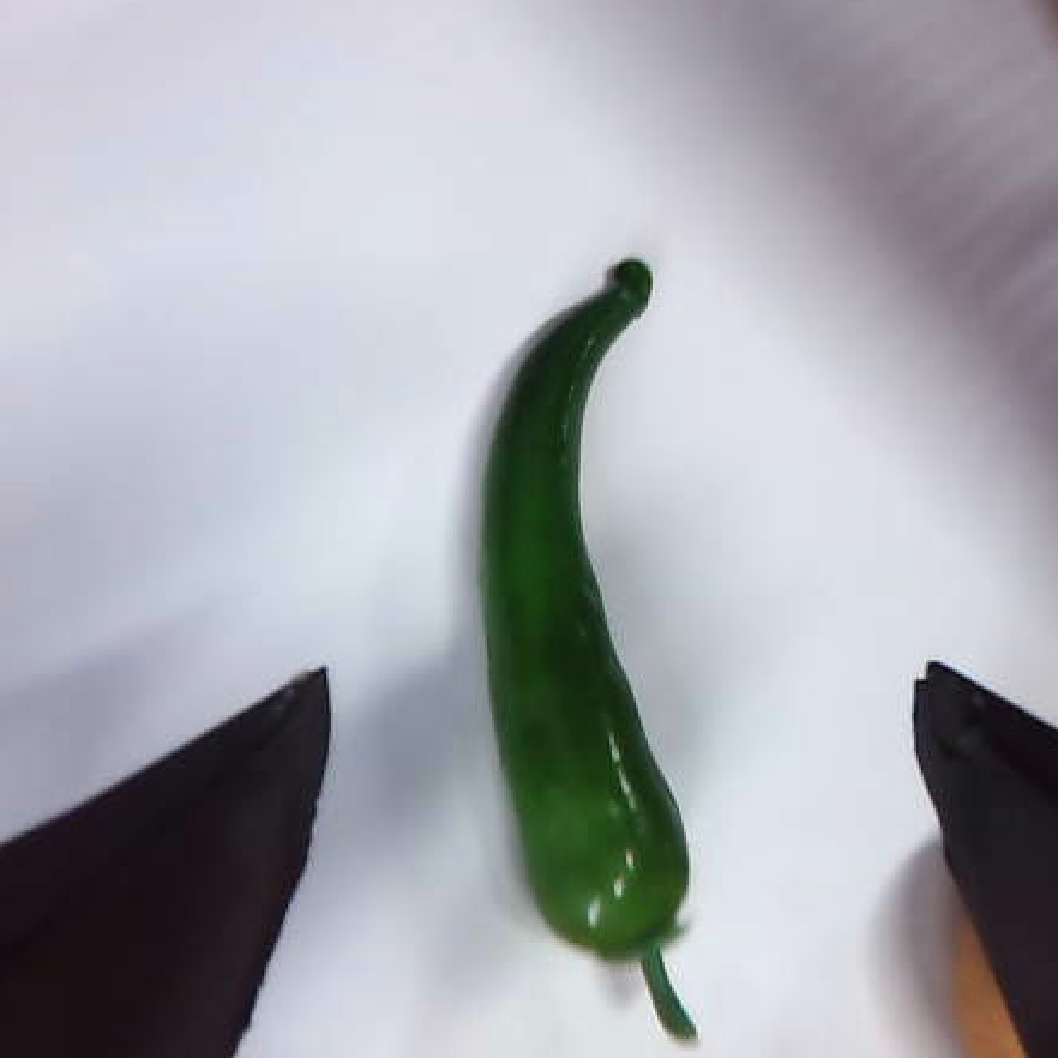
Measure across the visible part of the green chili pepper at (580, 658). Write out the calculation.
Actual span ≈ 14.3 cm
Opposite edges: (558, 317), (600, 958)
Span in pixels = √((600 − 558)² + (958 − 317)²) = 642 px
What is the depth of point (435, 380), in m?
0.268
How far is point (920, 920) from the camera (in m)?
0.253
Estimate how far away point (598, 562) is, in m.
0.261
